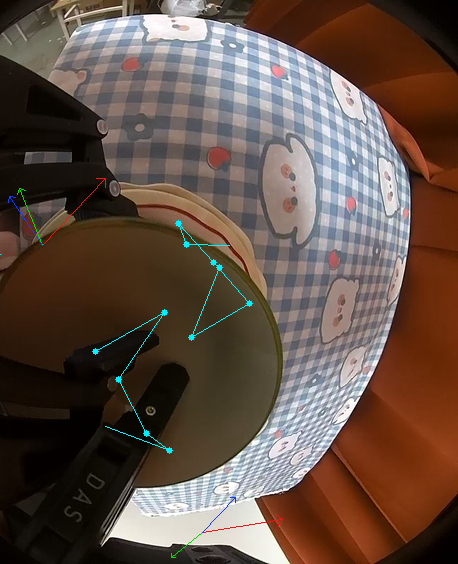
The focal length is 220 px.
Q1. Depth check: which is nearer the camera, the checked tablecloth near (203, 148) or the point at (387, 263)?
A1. The checked tablecloth near (203, 148)

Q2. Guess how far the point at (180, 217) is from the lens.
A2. About 5.4 inches

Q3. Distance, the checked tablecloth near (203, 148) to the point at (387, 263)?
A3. About 13.6 inches

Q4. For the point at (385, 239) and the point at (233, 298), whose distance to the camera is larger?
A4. The point at (385, 239)

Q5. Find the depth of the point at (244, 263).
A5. About 6.2 inches

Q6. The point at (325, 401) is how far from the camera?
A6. About 13.7 inches

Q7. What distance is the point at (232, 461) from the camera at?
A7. About 12.9 inches

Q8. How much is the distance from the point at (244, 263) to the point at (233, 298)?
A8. About 2.9 inches

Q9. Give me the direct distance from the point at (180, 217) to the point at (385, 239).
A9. About 13.1 inches

